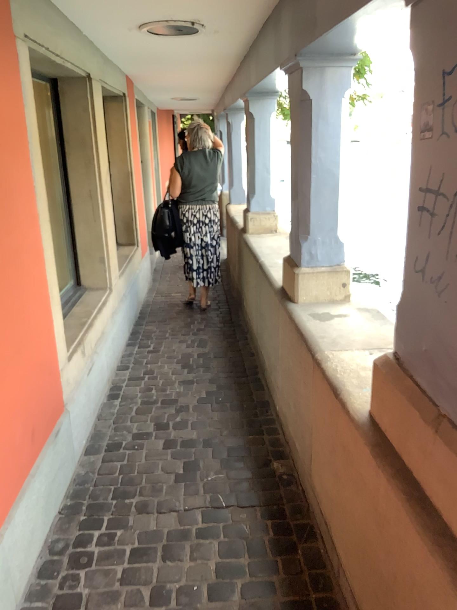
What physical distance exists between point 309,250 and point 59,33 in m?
1.65

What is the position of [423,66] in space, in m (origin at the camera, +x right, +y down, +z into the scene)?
(0.42, -0.50, 1.10)

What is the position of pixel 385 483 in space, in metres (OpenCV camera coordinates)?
(0.39, 0.46, 1.26)

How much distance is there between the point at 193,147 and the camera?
4.37 metres

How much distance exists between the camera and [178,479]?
2307mm

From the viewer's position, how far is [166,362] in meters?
3.55

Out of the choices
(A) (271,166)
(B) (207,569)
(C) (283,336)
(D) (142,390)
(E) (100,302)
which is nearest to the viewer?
(B) (207,569)

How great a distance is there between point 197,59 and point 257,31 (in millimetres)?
927

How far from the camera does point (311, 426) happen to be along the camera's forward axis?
2066mm

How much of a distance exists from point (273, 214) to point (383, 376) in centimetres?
312

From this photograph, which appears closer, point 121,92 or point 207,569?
point 207,569

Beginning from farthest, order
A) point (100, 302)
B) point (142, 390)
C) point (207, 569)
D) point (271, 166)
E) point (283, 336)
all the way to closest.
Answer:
point (271, 166), point (100, 302), point (142, 390), point (283, 336), point (207, 569)

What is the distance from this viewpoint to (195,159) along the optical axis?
14.3ft

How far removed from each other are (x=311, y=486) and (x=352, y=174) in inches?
55.5

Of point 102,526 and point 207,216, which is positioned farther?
point 207,216

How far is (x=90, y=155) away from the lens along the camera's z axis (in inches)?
129

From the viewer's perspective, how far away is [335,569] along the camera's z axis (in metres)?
1.70

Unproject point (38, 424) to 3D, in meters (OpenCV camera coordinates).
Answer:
(-0.72, 0.48, 1.95)

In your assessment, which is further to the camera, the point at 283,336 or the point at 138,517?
the point at 283,336

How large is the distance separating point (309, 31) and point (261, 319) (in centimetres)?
178

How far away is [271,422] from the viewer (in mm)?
2797

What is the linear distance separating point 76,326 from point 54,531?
3.61ft

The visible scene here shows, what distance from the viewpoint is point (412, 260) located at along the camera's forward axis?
1.27m
